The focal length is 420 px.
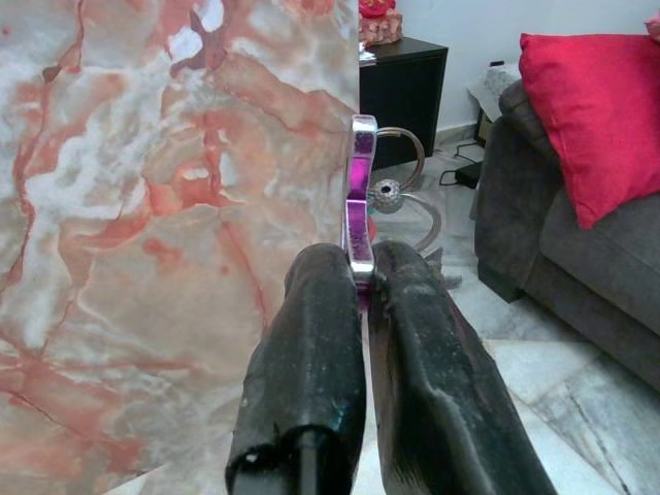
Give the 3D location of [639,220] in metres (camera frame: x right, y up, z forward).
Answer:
(0.585, 0.035, 0.781)

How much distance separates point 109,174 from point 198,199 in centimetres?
8.0

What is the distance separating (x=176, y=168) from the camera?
0.386 meters

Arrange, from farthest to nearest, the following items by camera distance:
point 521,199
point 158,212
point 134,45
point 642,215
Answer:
point 521,199
point 642,215
point 158,212
point 134,45

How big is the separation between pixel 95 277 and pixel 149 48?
216 millimetres

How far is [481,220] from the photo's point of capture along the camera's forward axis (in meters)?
1.099

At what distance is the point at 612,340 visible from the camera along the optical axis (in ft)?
2.860

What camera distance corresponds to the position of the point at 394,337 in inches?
2.59

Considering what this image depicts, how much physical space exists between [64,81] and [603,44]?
945 mm

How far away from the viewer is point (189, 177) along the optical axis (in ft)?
1.297

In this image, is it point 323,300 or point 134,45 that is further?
point 134,45

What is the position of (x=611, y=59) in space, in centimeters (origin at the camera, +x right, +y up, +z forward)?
(55.4, 35.1, 81.7)

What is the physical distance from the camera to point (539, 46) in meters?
0.833

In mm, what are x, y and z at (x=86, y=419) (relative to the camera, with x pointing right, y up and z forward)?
(-278, -207, 480)

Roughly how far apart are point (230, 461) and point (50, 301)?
41.7cm

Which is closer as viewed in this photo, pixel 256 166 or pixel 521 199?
pixel 256 166

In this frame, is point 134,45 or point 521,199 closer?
point 134,45

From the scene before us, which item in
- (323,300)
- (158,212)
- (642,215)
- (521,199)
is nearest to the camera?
(323,300)

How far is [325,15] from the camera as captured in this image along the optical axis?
0.386 m

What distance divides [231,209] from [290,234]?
8.0 centimetres

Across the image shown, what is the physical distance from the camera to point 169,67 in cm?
34.4

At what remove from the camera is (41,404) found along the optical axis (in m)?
0.443

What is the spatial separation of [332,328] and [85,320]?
0.435 m
